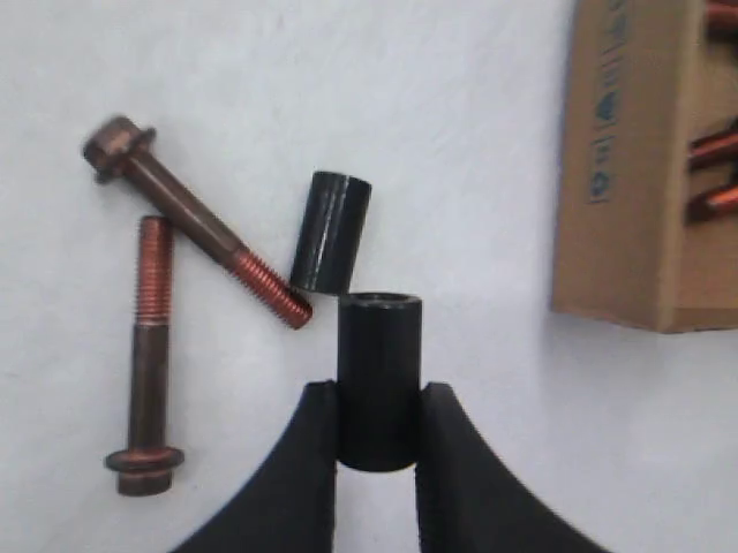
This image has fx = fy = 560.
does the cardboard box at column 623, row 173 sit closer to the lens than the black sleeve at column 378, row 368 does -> No.
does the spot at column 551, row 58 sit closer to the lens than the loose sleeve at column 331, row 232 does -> No.
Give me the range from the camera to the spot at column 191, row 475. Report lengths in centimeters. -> About 17.5 cm.
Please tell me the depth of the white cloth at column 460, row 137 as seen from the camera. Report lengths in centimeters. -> About 18.3 cm.
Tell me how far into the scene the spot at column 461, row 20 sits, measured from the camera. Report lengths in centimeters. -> About 17.8 cm.
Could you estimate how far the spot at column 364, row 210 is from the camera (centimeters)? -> About 16.5 cm.
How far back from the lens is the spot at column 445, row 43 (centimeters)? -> About 17.8 cm.
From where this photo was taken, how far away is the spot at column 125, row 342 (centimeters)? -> About 16.7 cm.
